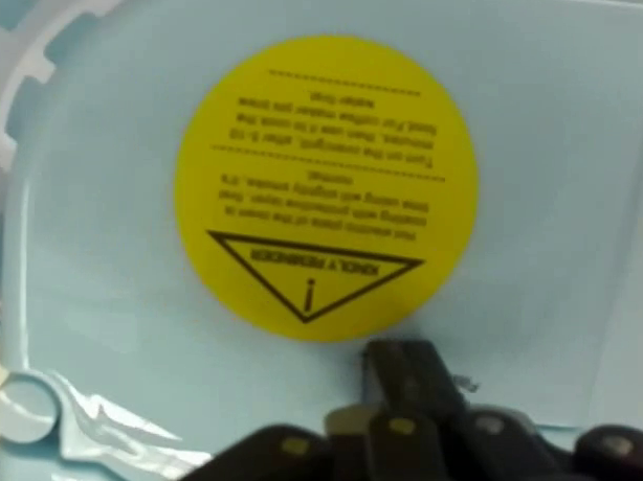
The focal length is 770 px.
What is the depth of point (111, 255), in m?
0.166
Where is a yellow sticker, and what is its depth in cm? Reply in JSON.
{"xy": [324, 186], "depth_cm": 16.4}
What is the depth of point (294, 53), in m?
0.157
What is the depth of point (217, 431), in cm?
17.6
